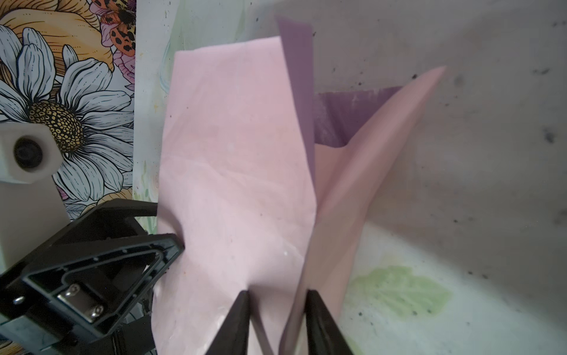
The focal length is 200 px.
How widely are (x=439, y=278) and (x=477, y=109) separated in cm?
8.1

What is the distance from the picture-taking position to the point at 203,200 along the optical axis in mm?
109

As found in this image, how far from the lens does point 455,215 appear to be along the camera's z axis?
99 mm

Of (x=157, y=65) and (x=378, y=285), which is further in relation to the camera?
(x=157, y=65)

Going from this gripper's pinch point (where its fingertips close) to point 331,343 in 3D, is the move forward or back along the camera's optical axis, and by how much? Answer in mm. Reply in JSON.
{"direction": "back", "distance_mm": 31}

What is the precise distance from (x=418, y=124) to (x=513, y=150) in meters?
0.038

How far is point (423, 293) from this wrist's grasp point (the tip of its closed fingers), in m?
0.084

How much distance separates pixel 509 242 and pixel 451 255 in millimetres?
22

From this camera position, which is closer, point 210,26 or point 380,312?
point 380,312

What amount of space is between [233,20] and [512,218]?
0.856 feet

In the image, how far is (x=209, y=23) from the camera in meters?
0.239

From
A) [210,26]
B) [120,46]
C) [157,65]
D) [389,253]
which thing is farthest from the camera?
[120,46]

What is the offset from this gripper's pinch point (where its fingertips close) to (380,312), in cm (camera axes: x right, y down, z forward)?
(6.6, 2.3, 3.1)

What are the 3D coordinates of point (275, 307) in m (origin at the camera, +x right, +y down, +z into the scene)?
(-0.001, 0.049, 0.087)

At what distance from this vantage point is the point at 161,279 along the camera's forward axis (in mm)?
157

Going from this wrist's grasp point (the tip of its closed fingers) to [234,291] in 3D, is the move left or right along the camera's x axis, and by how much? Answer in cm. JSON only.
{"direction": "left", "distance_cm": 2.2}

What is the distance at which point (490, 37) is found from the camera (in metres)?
0.089

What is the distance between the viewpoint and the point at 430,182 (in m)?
0.106

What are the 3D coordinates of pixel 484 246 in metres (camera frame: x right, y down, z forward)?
(0.097, 0.025, 0.093)

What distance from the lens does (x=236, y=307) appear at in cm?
8.0

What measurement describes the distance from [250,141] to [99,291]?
0.473 ft

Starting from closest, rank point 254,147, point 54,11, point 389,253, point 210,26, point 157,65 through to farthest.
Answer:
point 254,147
point 389,253
point 210,26
point 157,65
point 54,11

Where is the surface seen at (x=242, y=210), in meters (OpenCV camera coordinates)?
(-0.016, 0.009, 0.088)

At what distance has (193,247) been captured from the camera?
127 mm

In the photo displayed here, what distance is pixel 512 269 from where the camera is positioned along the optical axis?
0.088m

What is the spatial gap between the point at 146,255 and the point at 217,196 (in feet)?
0.269

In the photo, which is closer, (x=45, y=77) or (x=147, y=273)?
(x=147, y=273)
